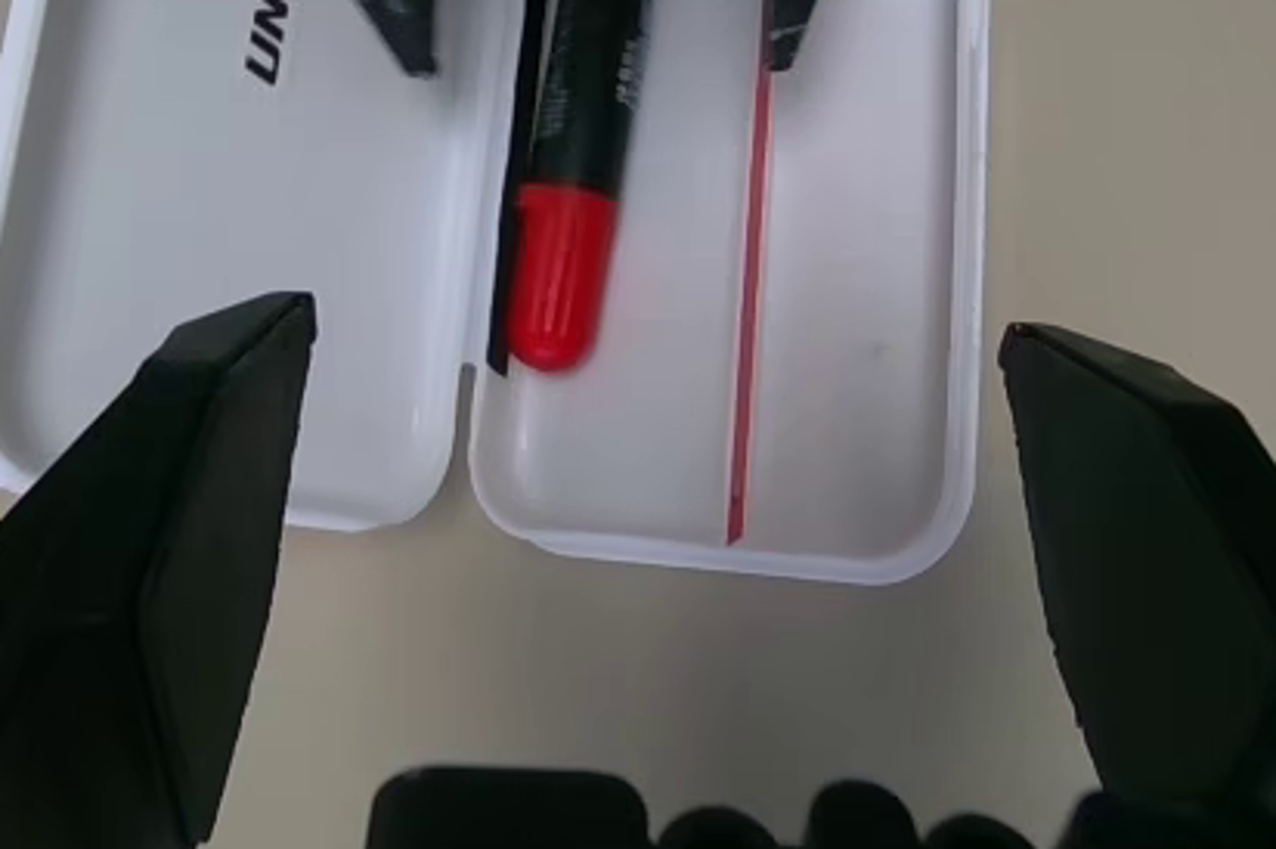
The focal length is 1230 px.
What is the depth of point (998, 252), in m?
0.209
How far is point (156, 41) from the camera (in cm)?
19.3
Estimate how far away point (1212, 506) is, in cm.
8.4
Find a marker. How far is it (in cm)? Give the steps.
Pixel: (583, 116)
Edges: (550, 55), (641, 72)
Size in the image = sqrt((641 - 550)**2 + (72 - 55)**2) = 93 px
Real size ~ 1.8 cm
Depth = focal length * real size / size in the image = 1230 * 1.8 / 93 = 23.8 cm
